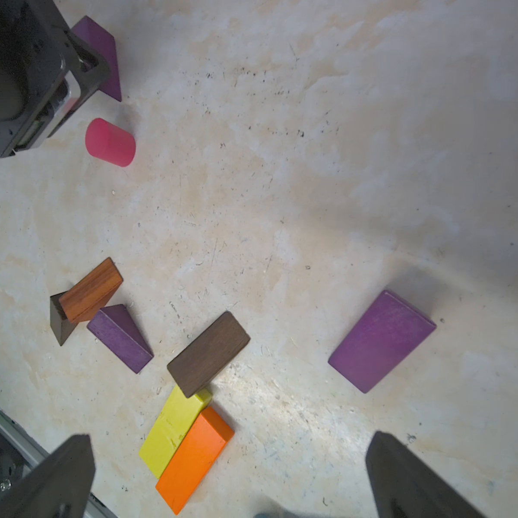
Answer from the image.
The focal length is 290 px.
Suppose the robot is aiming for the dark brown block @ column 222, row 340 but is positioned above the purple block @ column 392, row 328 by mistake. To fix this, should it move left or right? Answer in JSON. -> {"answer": "left"}
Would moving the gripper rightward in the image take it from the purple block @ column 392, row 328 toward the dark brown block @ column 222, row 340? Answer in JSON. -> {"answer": "no"}
